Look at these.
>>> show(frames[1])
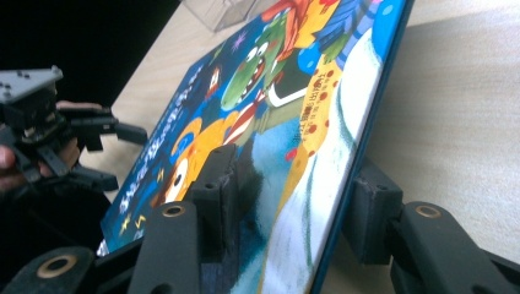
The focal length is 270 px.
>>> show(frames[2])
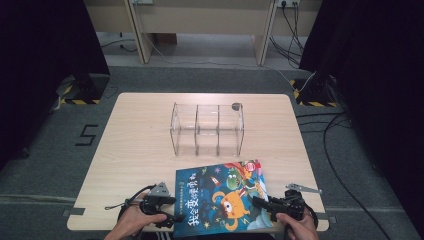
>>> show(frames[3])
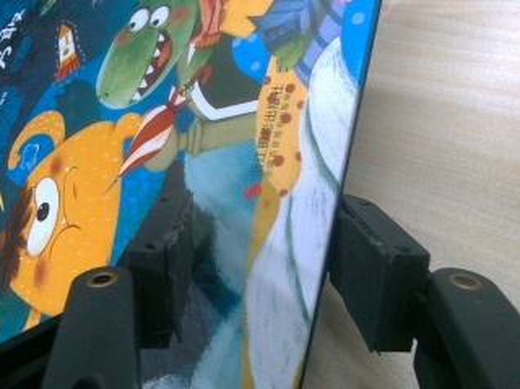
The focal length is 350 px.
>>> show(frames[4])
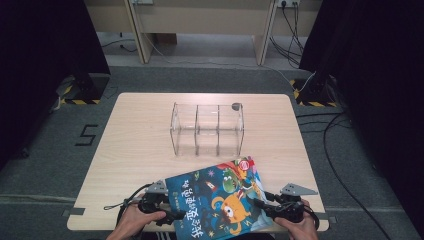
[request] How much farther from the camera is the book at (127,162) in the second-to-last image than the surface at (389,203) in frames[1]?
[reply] 2.2 inches
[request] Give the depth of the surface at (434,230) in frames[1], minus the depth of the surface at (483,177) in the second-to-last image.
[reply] -3.1 inches
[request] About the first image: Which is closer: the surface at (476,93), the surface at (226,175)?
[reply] The surface at (226,175)
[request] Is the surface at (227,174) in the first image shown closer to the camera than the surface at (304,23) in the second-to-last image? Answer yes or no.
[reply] Yes
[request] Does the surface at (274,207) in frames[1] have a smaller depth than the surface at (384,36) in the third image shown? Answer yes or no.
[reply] Yes
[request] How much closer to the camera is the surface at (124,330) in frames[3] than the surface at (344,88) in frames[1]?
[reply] 1.5 inches
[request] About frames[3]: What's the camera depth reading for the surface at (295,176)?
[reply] 3.5 inches
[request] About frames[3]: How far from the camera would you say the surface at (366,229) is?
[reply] 3.1 inches
